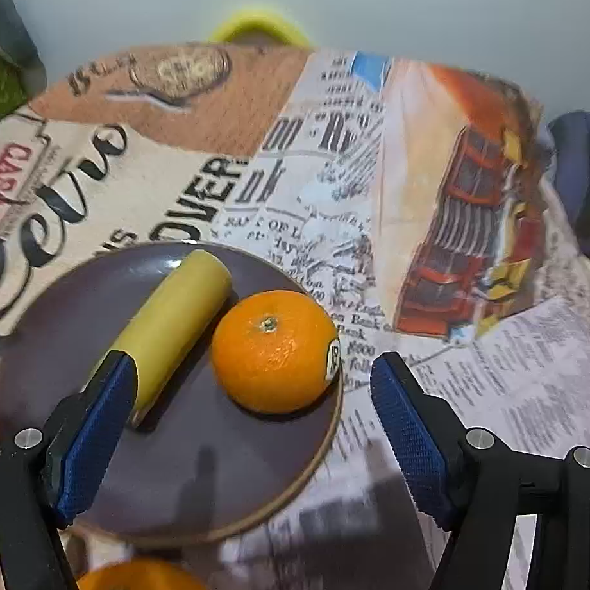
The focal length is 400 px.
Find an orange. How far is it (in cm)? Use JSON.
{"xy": [275, 352], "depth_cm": 17.4}
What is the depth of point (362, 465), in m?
0.169
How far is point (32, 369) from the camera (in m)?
0.202
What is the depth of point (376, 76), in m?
0.404
